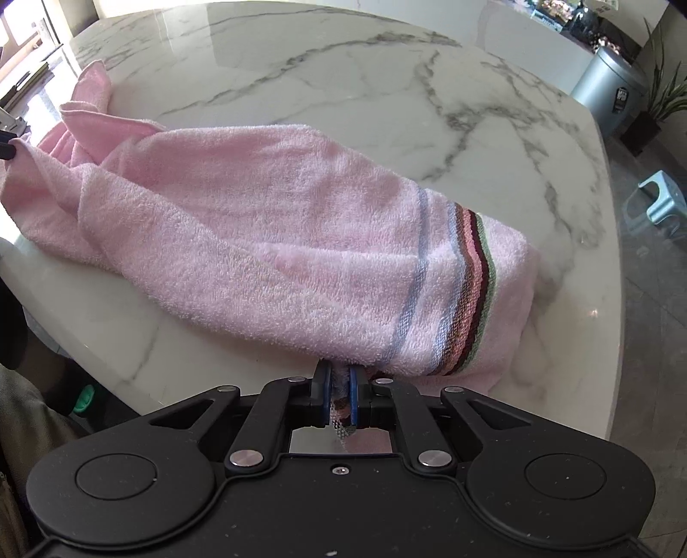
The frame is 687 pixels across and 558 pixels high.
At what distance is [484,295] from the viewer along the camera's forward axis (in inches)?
6.44

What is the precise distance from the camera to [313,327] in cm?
14.1

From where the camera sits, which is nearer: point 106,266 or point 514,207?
point 106,266

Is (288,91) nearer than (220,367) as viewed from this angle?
No

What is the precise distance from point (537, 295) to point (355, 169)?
0.165 m

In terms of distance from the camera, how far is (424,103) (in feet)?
0.920

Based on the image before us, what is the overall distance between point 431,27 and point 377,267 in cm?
145.5

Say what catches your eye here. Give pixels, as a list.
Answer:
- coloured band [468, 283]

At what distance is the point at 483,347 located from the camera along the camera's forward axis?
0.160 m

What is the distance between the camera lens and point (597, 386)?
19.2 centimetres

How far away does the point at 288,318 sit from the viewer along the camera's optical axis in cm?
14.3

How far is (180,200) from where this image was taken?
19.2cm

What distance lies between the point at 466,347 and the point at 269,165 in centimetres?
16.2

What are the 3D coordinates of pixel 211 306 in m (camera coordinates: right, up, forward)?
(-0.064, -0.008, 0.147)

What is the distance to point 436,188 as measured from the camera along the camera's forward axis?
9.47 inches

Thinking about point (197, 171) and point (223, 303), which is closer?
point (223, 303)

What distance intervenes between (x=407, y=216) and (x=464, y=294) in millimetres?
57

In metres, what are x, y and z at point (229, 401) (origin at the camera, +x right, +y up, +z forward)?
(-0.031, -0.031, 0.080)
